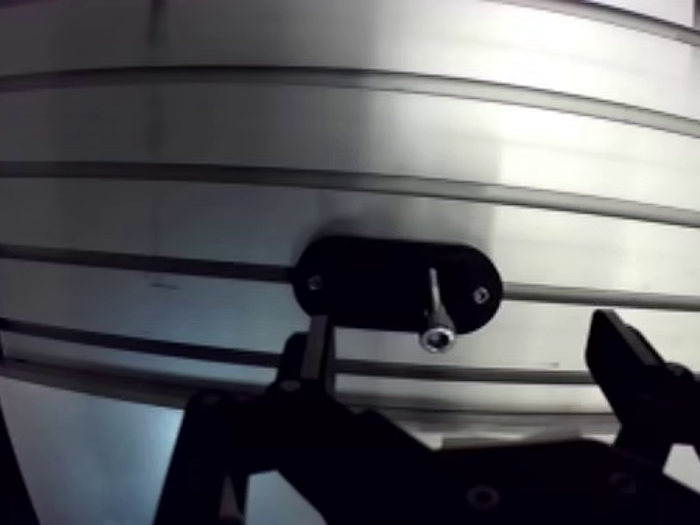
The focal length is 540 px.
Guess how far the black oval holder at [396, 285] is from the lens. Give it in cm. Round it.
26
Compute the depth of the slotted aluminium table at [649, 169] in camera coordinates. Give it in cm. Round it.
25
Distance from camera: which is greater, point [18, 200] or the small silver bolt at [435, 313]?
point [18, 200]
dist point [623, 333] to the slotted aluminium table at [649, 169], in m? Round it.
0.15
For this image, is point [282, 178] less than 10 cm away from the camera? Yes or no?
no
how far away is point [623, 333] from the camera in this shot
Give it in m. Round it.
0.14
